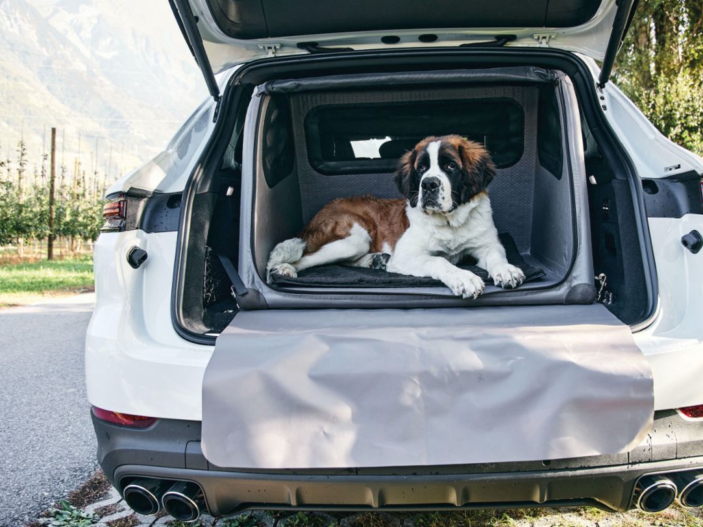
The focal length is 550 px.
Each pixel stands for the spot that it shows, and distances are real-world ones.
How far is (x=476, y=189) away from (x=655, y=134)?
114 centimetres

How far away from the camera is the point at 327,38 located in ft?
9.29

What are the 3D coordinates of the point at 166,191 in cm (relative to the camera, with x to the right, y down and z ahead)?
(-75, -30, 231)

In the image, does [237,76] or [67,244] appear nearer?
[237,76]

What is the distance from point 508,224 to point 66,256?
1014 inches

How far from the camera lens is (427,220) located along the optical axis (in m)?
3.36

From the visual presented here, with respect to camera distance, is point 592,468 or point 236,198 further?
point 236,198

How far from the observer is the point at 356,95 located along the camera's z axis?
3855mm

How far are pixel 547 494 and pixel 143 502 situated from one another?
4.35ft

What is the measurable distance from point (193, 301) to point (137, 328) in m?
0.26

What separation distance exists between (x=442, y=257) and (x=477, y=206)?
510 mm

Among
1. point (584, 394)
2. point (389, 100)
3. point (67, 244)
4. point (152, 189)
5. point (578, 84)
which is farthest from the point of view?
point (67, 244)

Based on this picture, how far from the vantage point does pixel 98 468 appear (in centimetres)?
323

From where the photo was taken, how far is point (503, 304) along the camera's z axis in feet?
7.17

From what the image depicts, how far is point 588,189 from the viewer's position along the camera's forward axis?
8.87 ft

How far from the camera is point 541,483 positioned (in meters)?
1.68

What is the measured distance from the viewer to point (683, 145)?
431 inches

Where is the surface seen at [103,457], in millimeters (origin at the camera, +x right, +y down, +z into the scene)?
(-832, 655, 1915)

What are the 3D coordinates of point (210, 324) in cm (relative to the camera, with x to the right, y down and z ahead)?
(-54, 23, 215)

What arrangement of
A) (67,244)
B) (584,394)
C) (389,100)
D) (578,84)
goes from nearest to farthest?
(584,394) → (578,84) → (389,100) → (67,244)

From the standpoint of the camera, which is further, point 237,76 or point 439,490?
point 237,76

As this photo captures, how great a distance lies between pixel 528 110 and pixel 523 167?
396mm

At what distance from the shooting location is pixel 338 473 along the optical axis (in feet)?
5.60
